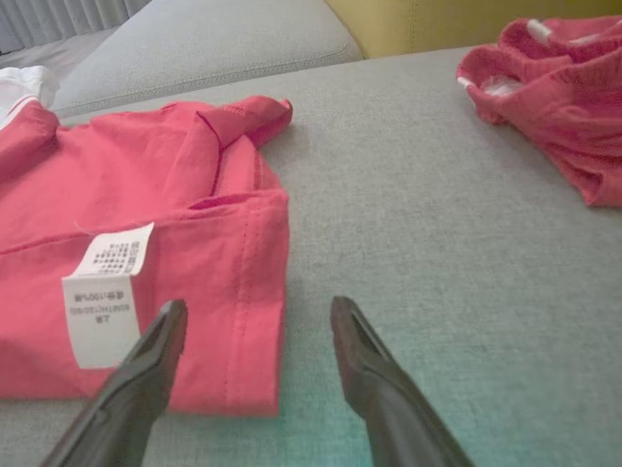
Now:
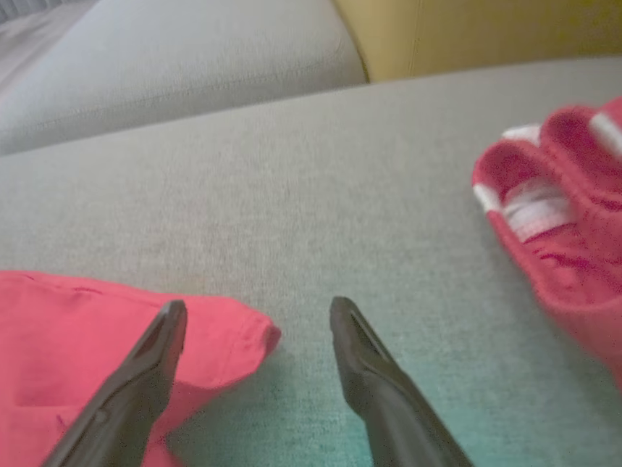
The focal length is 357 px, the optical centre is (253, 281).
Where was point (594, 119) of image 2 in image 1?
[530, 22]
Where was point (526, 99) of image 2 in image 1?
hidden
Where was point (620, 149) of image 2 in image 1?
[545, 34]
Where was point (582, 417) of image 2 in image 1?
[533, 180]
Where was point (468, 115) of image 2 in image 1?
[453, 61]
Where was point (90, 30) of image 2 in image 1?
[128, 37]
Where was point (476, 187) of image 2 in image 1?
[458, 78]
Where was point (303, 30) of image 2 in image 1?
[317, 32]
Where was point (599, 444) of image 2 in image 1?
[545, 190]
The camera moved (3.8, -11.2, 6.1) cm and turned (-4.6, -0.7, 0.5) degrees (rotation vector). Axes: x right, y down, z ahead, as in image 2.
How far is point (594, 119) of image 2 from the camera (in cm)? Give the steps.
In image 1: (530, 22)
Lens distortion: too large to triangulate
Estimated depth ≈ 12.9 cm
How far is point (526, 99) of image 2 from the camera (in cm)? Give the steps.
In image 1: hidden, so can't triangulate
Estimated depth ≈ 23.6 cm
